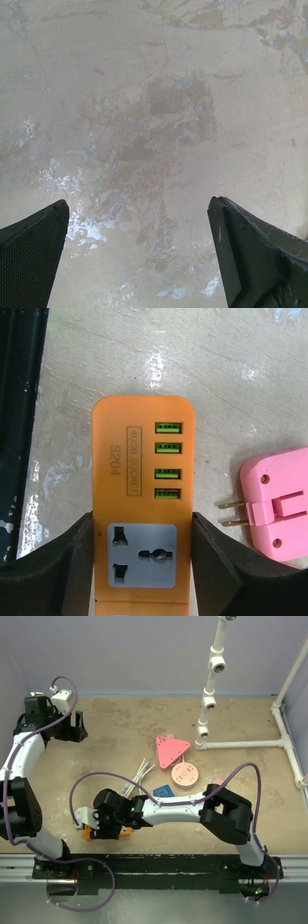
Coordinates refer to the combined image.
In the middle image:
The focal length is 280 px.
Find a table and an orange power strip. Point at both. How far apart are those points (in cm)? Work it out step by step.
Table: pixel (287, 372), depth: about 17.8 cm
Orange power strip: pixel (143, 468), depth: about 12.3 cm
Offset across the image: about 11.1 cm
Depth offset = 17.8 - 12.3 = 5.5 cm
Total distance = sqrt(offset across the image^2 + depth offset^2) = sqrt(11.1^2 + 5.5^2) = 12.4 cm
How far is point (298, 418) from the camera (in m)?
0.180
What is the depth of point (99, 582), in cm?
9.9
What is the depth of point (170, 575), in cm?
12.6
